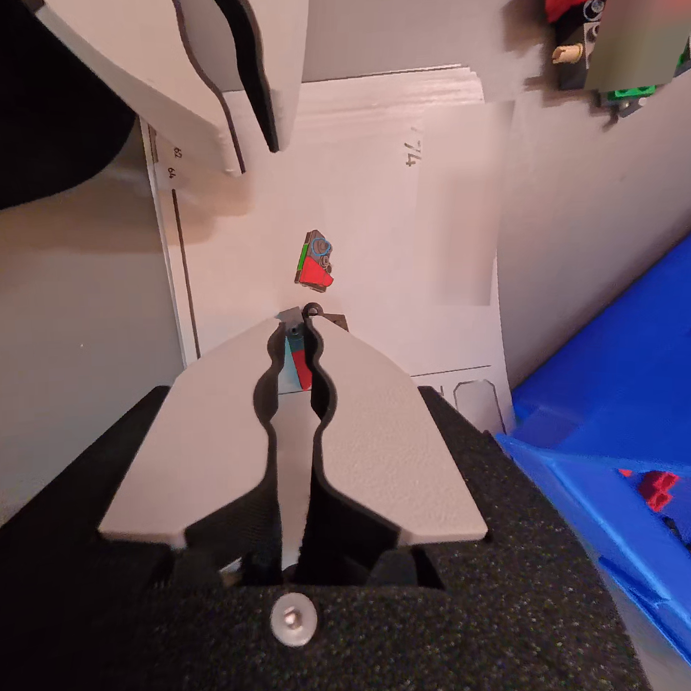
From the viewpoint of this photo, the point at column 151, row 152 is 0.140 m away.
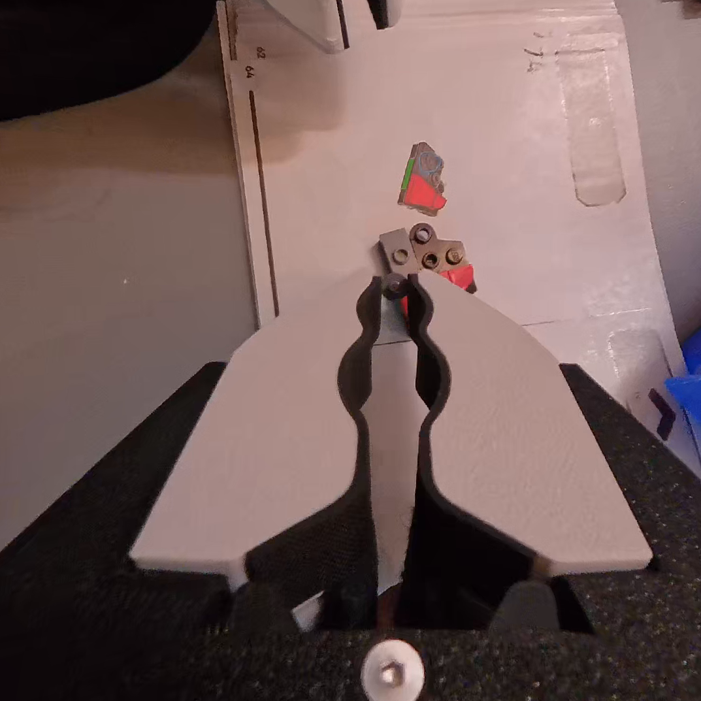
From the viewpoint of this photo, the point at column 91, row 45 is 0.153 m away.
